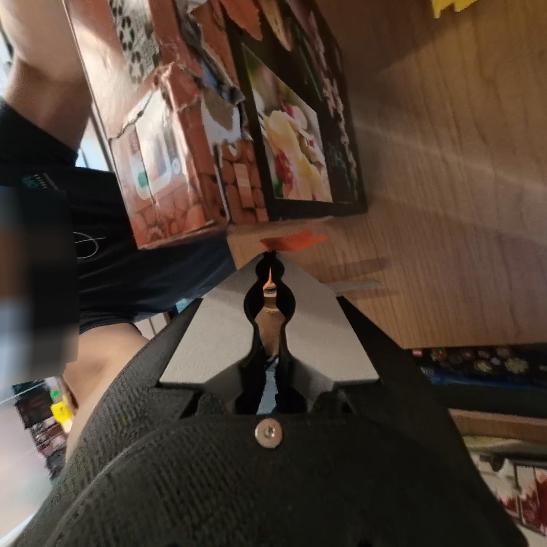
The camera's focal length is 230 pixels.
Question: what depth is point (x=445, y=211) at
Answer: ~10.0 in

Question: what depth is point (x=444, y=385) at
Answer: ~13.3 in

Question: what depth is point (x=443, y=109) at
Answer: ~9.3 in

